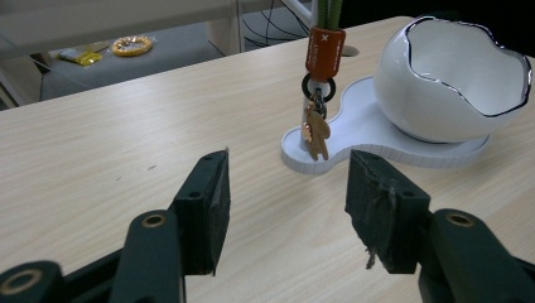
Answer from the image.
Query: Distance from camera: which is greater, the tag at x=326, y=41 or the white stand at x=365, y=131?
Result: Probably the white stand.
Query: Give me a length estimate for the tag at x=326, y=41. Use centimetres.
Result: About 3.7 cm.
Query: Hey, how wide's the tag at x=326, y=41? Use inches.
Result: roughly 0.9 in
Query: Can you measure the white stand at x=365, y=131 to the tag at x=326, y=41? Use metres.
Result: Approximately 0.143 m.
